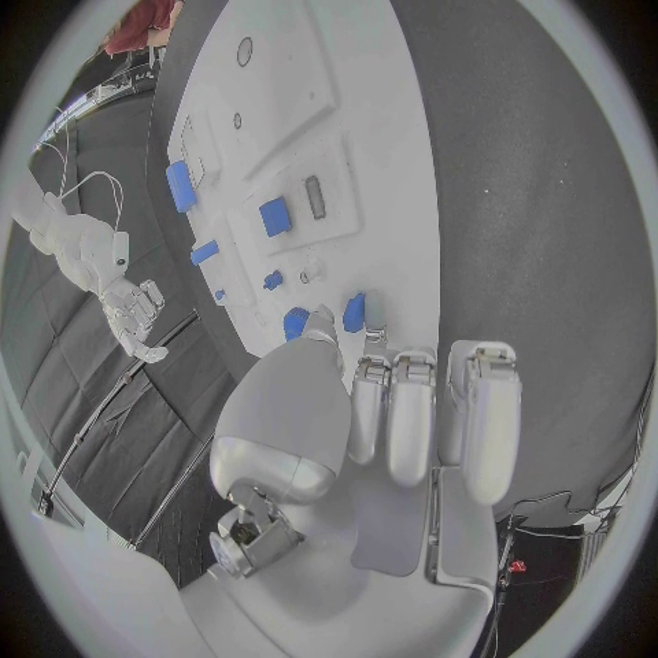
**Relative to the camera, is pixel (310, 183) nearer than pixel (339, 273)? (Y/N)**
Y

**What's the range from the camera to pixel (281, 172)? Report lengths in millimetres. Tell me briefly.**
120 millimetres or so.

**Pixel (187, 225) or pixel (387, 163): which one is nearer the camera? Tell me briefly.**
pixel (387, 163)

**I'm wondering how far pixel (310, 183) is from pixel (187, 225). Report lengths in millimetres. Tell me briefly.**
That's roughly 359 millimetres.

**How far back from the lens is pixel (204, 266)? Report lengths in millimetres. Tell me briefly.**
Its depth is about 280 millimetres.

